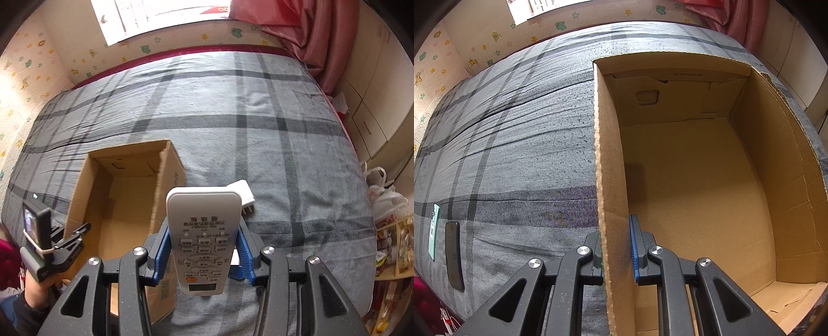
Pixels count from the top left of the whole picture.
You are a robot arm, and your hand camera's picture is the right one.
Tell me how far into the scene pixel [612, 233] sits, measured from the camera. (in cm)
About 7.7 centimetres
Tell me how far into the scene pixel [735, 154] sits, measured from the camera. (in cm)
About 19.0 centimetres
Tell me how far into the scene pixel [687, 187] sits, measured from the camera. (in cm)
About 18.4 centimetres
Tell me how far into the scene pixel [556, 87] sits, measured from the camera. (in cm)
About 31.0 centimetres
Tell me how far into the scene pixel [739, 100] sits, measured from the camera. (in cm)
About 17.3 centimetres
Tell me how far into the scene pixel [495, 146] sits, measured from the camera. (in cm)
About 25.8 centimetres
